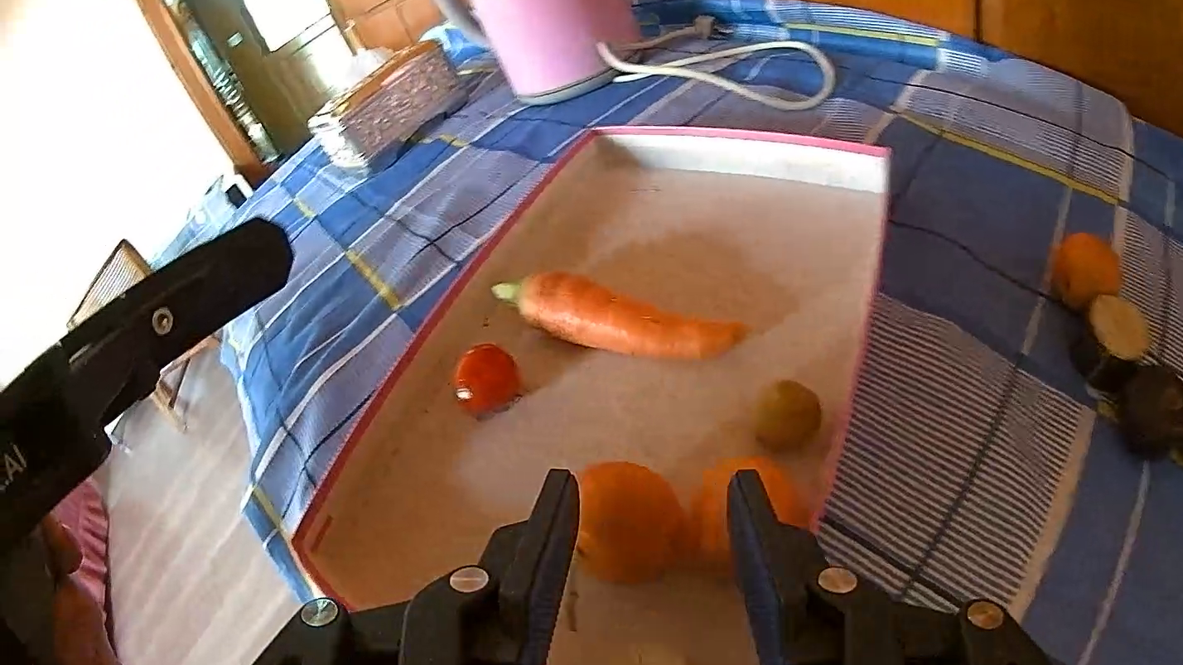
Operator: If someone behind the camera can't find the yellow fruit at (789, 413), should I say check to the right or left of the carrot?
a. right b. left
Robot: a.
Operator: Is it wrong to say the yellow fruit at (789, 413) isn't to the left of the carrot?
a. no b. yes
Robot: a.
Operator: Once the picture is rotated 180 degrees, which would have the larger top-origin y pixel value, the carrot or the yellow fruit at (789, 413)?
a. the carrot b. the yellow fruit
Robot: a.
